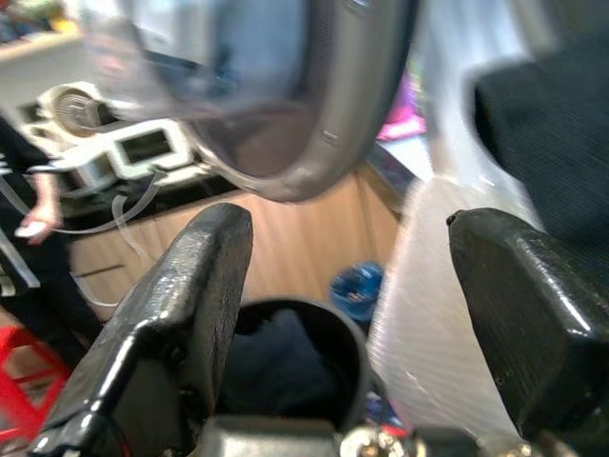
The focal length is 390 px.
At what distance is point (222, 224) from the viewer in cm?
7.8

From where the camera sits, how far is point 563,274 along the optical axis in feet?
0.211

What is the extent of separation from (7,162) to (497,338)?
44.43 inches

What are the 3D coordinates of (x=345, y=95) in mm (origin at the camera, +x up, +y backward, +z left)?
(76, -224, -24)

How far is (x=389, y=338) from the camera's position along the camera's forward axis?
1.023 ft

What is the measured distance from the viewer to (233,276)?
0.080m

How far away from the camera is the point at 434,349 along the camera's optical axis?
25.5 cm

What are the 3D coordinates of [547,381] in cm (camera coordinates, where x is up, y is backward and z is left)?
(-2.5, -6.3, -4.0)

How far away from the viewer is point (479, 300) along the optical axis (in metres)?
0.085

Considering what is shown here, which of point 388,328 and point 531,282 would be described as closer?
point 531,282

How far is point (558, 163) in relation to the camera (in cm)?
14.0

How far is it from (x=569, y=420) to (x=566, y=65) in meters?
0.145

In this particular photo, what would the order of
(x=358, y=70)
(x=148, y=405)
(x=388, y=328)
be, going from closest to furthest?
1. (x=148, y=405)
2. (x=358, y=70)
3. (x=388, y=328)

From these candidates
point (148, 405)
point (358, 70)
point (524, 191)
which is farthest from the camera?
point (358, 70)

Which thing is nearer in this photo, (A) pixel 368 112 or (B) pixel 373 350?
(A) pixel 368 112

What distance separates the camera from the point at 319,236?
1074 millimetres

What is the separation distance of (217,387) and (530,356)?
0.183 feet

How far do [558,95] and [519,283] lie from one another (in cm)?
11.7

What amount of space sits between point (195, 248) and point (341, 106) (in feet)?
0.603

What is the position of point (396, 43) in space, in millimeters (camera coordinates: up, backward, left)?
(98, -205, -49)

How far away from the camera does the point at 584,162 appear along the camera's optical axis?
0.139 metres

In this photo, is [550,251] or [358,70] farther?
[358,70]
